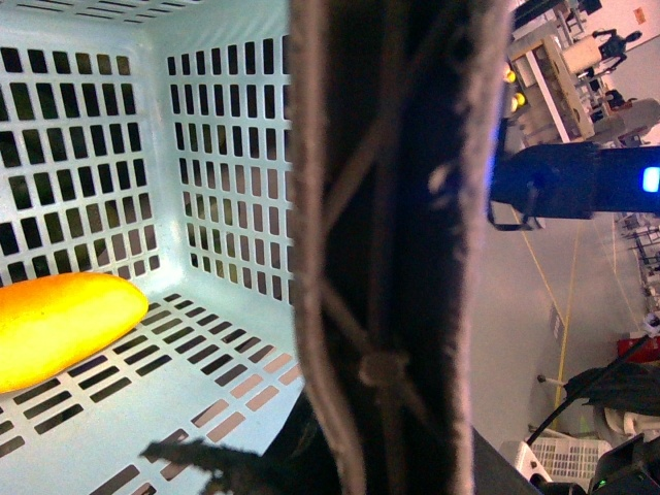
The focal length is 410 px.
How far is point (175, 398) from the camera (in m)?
0.25
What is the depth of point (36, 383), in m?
0.25
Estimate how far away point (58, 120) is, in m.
0.26
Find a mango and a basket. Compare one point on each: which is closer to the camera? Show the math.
Mango: at (62, 325), depth ≈ 24.6 cm
Basket: at (218, 155), depth ≈ 29.8 cm
Depths: 24.6 < 29.8
Closer: mango
